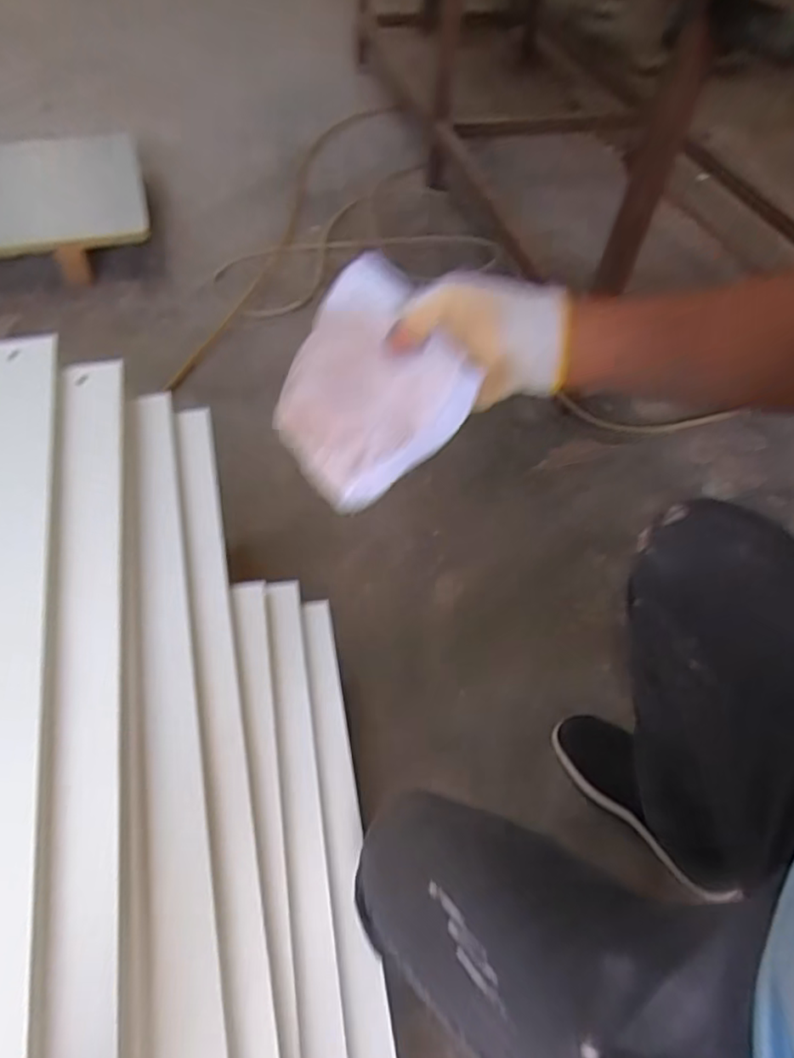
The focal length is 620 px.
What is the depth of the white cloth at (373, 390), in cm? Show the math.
Edges: (306, 479), (462, 353)
Real size ≈ 15.3 cm
Size in pixels = √((462 − 306)² + (479 − 353)²) = 201 px
Distance from the camera = focal length × real size ÷ size in pixels = 620 × 15.3 ÷ 201 = 47.2 cm
